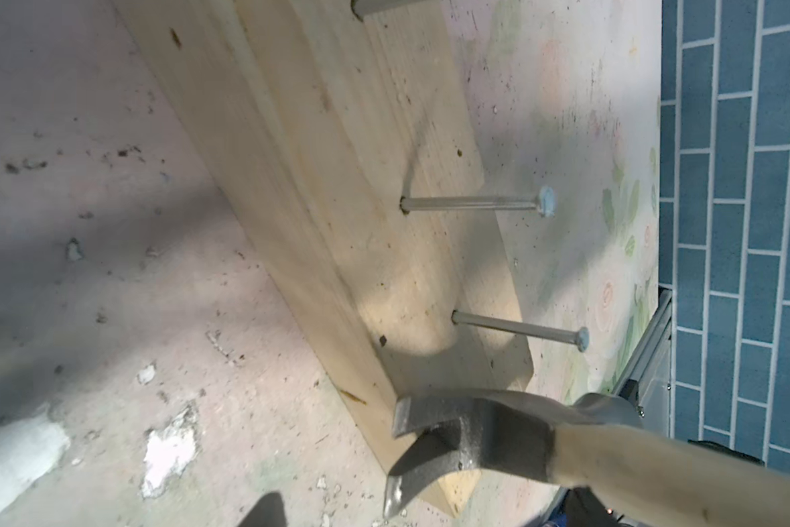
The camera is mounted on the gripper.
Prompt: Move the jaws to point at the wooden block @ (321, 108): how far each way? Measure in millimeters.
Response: 26 left / 65 up

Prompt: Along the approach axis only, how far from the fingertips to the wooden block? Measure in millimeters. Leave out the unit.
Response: 53

